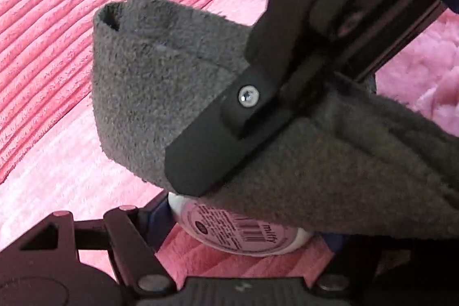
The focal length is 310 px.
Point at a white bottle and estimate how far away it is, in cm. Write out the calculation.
Location: (245, 234)
Edge pixels: (173, 215), (296, 249)
Apparent span = sqrt((296 - 173)^2 + (249 - 215)^2) = 128 px
Real span: about 5.3 cm
Distance = focal length * real span / apparent span = 310 * 5.3 / 128 = 12.8 cm
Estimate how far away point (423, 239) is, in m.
0.070
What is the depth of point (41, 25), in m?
0.338
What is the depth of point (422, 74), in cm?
21.7
